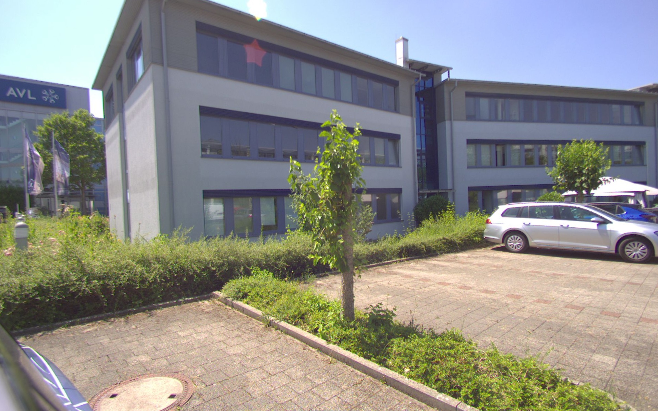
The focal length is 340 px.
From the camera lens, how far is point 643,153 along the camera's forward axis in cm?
2819

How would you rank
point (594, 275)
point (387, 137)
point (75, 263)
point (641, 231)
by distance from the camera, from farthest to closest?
point (387, 137) → point (641, 231) → point (594, 275) → point (75, 263)

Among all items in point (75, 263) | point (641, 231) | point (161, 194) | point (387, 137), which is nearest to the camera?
point (75, 263)

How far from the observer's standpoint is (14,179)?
3679 cm

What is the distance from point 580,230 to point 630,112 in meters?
27.6

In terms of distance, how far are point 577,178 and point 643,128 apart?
82.5 feet

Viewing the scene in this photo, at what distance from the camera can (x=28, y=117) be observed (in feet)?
119

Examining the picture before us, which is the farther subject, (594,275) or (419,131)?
(419,131)

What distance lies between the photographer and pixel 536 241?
378 inches

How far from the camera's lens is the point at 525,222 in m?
9.82

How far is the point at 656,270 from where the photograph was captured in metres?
7.02

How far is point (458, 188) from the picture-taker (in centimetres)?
2332

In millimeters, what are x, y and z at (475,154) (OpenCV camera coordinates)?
(10639, -3381, 23916)

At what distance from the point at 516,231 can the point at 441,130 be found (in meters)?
14.9

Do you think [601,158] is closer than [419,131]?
Yes

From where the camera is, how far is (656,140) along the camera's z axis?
28207 millimetres

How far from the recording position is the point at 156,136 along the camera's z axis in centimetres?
1225

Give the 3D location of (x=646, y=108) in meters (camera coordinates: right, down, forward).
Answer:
(26.39, -7.60, 27.95)

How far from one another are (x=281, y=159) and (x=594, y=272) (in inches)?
472

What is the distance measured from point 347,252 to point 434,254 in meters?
3.17

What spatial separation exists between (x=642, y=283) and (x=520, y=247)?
158 inches

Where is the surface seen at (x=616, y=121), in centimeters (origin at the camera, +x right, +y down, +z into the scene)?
(2476, -681, 2892)

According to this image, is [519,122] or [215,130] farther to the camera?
[519,122]
